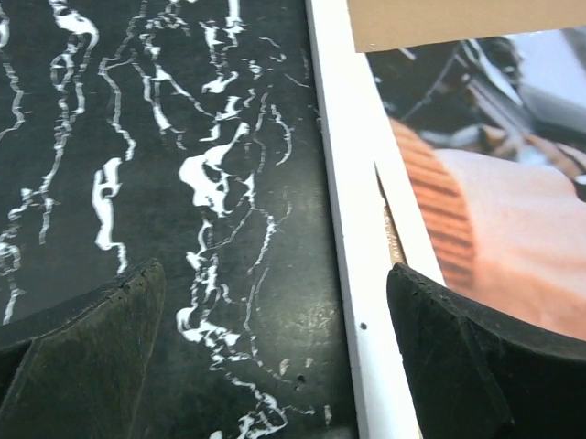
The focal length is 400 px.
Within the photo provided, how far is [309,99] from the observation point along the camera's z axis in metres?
0.24

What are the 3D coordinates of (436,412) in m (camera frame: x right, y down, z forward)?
(0.038, 0.051, 0.104)

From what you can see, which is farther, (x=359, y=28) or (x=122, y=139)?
(x=359, y=28)

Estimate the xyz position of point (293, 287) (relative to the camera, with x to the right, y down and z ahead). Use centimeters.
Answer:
(0.0, 3.4, 19.6)

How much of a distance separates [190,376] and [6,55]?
222mm

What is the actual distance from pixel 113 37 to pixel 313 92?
5.18 inches

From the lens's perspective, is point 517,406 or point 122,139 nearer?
point 517,406

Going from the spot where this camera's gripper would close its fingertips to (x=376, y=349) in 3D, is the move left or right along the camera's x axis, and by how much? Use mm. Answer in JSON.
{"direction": "right", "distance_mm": 42}

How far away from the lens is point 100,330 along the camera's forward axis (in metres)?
0.10

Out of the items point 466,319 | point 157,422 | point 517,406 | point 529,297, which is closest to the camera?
point 517,406

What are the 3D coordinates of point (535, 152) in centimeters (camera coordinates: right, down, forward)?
(13.7, -3.8, 22.7)

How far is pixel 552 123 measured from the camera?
0.771 feet

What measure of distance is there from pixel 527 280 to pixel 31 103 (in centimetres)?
28.8

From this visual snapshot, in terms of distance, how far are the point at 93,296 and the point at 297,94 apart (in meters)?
0.17

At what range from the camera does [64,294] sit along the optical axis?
187mm

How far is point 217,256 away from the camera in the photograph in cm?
19.9

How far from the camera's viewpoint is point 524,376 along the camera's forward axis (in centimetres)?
6.8

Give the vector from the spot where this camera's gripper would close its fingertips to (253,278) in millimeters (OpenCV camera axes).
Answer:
(-13, 10, 47)

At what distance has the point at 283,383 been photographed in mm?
180

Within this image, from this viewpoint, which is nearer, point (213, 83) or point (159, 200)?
point (159, 200)

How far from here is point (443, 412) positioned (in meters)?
0.10

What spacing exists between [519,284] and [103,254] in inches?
8.22

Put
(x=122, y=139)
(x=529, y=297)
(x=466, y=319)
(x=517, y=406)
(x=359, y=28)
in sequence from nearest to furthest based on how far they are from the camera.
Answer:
(x=517, y=406)
(x=466, y=319)
(x=529, y=297)
(x=122, y=139)
(x=359, y=28)

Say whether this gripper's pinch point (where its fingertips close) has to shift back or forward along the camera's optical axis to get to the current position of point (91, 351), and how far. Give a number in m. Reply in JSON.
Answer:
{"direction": "back", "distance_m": 0.059}

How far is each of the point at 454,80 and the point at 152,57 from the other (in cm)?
18.5

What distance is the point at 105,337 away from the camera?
0.10m

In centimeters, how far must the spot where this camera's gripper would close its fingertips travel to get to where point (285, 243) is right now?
5.5
